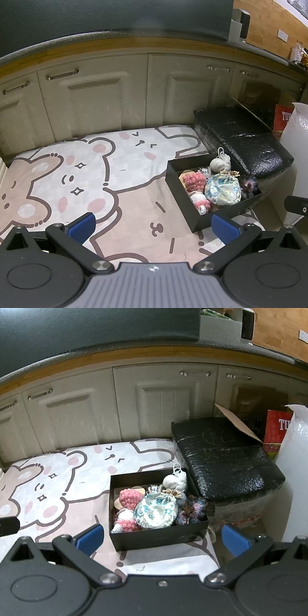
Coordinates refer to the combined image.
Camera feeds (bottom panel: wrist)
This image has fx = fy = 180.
Query: Roughly how far is the dark purple-and-blue crocheted flower at x=194, y=509 from the pink knitted ball at x=131, y=497 in the actual scene?
A) 13.2 cm B) 3.5 cm C) 1.8 cm D) 6.8 cm
Result: A
Query: Check whether the width of the pink knitted ball at x=131, y=497 is under 2 cm.
A) Yes B) No
Result: B
Query: Estimate how far from the lens the open black rectangular cardboard box at x=161, y=538 is.
A) 34.8 cm B) 18.5 cm C) 65.6 cm
Result: A
